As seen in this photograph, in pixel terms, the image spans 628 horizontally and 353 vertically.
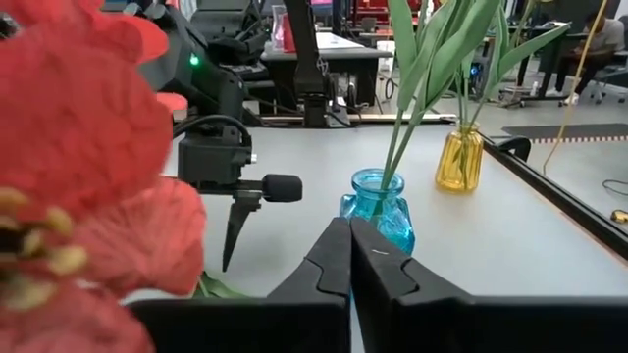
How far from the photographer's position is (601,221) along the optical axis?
0.43m

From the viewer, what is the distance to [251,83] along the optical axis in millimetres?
1082

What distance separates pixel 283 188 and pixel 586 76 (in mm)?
6784

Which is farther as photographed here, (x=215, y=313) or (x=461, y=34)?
(x=461, y=34)

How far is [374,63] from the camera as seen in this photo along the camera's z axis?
1235mm

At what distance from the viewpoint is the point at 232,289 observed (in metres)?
0.34

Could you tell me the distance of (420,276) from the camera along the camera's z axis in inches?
2.61

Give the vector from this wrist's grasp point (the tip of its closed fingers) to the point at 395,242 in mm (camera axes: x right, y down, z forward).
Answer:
(55, 36, 166)

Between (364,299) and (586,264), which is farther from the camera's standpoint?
(586,264)

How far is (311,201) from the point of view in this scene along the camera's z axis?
49.3 centimetres

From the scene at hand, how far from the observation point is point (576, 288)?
339 mm

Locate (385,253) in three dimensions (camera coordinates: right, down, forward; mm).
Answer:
(16, 18, 77)

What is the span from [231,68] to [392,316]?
327 mm

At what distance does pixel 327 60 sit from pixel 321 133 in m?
0.55

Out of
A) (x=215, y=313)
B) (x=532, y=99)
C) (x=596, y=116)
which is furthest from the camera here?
(x=532, y=99)

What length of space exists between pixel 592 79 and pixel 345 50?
605.5 cm

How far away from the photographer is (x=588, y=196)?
2.50 m

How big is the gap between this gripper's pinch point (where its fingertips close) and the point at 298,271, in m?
0.04

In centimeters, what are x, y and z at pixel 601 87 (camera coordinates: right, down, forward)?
(481.1, -157.0, 544.1)

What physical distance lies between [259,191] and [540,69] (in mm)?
6753

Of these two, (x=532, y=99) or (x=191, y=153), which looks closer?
(x=191, y=153)

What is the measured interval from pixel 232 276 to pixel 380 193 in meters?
0.20

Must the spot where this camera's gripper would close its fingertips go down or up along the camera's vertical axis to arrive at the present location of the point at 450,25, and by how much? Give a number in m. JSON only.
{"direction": "up", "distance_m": 0.111}

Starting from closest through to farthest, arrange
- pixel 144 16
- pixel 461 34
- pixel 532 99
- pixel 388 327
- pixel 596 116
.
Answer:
pixel 388 327, pixel 461 34, pixel 144 16, pixel 596 116, pixel 532 99

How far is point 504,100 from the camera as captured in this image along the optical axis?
5.33m

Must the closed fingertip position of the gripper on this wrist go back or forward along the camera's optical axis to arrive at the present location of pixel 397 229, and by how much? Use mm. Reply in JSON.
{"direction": "forward", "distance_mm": 167}

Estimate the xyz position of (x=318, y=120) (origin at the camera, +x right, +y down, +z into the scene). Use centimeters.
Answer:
(-0.3, -14.6, 79.2)
